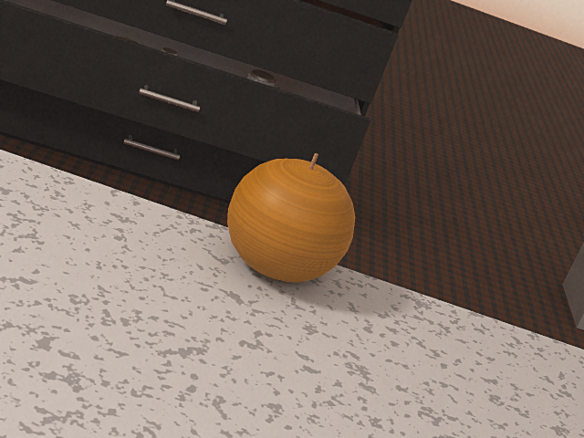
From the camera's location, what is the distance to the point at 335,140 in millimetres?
2185

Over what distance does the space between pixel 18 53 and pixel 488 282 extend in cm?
109.3

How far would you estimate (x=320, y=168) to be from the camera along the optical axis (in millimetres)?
721

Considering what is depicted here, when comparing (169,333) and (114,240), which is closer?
(169,333)

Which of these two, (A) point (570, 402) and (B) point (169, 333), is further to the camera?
(A) point (570, 402)

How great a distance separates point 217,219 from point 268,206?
1.625 m

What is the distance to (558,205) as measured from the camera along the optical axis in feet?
10.133

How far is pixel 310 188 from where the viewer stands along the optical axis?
0.695 meters

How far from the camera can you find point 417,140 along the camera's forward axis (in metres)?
3.167

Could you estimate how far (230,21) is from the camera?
84.11 inches

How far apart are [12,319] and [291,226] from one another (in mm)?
178

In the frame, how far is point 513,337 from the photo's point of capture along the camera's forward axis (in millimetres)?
773

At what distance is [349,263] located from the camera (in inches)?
92.04

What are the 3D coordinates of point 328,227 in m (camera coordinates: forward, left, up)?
(0.694, -0.022, -0.005)

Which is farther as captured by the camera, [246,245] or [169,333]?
[246,245]

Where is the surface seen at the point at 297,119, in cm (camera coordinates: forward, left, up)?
(216.5, -1.1, 18.6)

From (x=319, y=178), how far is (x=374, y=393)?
139mm

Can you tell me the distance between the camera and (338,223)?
699mm

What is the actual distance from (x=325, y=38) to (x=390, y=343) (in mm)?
1505

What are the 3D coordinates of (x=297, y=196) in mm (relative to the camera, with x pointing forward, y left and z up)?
(690, -3, 13)

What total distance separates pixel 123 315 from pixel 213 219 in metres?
1.673
